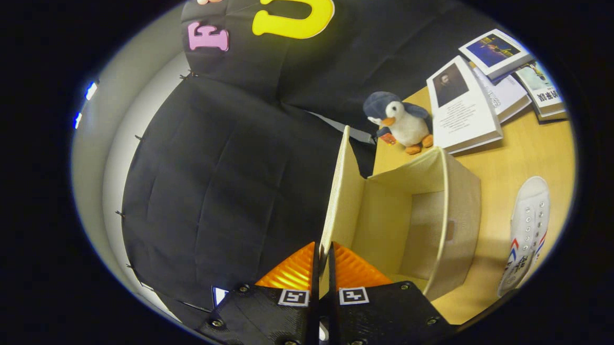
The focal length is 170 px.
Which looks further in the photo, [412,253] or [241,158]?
[241,158]

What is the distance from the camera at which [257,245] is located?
763 millimetres

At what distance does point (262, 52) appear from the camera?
0.572m

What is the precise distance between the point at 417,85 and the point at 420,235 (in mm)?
597

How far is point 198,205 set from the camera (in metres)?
0.719

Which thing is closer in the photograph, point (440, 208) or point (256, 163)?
point (440, 208)

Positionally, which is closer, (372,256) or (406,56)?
(372,256)

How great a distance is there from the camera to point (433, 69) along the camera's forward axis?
36.3cm

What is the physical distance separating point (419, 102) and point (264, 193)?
0.812 metres

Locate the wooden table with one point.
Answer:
(513, 161)

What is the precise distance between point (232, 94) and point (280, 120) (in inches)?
14.27

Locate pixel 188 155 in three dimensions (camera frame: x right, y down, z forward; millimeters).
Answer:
(-624, -104, 748)

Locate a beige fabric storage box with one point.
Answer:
(459, 209)

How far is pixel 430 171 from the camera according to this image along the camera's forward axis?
0.813ft

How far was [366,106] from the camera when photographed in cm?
38.2

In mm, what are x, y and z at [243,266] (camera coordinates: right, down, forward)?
(-341, 544, 717)

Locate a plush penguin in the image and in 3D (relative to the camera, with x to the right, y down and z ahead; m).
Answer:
[401,120], at (0.228, -0.149, 0.362)

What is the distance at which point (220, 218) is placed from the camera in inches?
29.19

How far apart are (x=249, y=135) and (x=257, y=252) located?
0.684 m

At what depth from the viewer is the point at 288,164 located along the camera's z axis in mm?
897
